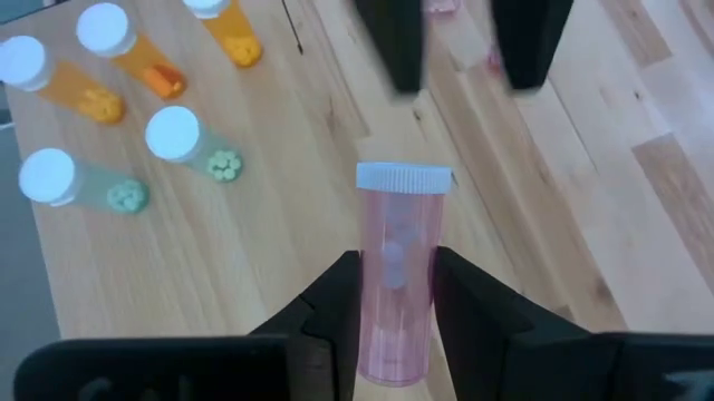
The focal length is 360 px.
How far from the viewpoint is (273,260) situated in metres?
0.218

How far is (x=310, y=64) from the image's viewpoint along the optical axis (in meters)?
0.398

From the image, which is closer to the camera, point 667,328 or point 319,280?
point 319,280

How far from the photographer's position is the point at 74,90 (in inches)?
7.86

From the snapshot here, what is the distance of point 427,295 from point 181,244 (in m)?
0.178

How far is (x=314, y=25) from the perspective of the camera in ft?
1.329

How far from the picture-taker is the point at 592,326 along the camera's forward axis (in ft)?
1.126

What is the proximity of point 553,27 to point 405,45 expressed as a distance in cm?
4.8

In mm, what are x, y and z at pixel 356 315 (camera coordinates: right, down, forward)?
(-1, 26, 85)

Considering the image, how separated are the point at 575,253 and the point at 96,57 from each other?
1.423ft

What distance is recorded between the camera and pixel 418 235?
0.092 m

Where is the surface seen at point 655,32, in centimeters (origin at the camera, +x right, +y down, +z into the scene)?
(31.9, -18.6, 38.8)

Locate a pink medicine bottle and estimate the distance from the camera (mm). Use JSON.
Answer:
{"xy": [393, 267], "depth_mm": 94}

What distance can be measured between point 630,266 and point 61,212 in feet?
1.556

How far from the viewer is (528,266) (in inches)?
13.95

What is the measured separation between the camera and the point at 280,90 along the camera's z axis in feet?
0.774

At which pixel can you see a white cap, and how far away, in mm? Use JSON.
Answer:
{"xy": [404, 176], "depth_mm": 88}

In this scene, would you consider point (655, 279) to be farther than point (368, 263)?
Yes

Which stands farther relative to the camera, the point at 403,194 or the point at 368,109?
the point at 368,109
